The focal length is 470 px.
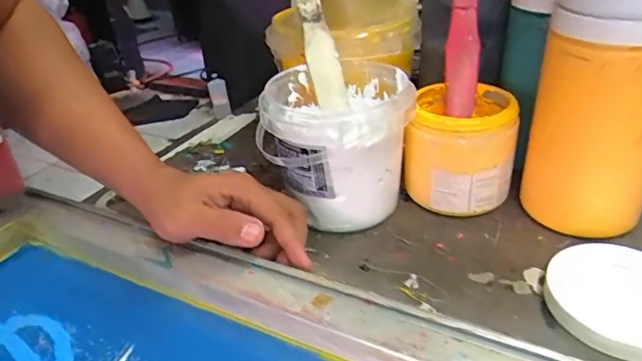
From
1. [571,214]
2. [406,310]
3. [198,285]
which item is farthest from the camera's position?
[571,214]

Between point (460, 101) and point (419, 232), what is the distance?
4.90 inches

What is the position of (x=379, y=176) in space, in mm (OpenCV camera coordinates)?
(47, -3, 382)

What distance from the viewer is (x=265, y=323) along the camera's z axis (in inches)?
12.65

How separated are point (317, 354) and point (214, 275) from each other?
9.6cm

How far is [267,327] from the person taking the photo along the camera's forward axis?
0.32 meters

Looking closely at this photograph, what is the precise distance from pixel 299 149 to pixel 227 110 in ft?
6.83

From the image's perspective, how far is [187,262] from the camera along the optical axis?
14.09 inches

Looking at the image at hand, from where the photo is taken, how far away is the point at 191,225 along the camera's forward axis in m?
0.35

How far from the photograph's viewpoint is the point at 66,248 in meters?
0.41

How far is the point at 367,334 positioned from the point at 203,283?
12.8cm

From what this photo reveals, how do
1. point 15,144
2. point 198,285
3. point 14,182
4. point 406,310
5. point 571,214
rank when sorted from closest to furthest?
point 406,310
point 198,285
point 571,214
point 14,182
point 15,144

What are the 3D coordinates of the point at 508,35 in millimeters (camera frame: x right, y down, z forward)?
(176, -136, 442)

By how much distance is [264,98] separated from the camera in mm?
375

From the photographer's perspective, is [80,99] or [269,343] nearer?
[269,343]

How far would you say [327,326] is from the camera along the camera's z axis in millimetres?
294

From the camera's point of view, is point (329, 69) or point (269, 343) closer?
point (269, 343)

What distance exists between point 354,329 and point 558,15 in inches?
10.32

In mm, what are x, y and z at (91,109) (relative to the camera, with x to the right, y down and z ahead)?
(-196, -61, 401)

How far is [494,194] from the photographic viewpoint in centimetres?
40.7

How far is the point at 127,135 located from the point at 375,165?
0.692ft

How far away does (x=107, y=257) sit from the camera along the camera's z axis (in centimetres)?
38.4

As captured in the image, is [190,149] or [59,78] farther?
[190,149]
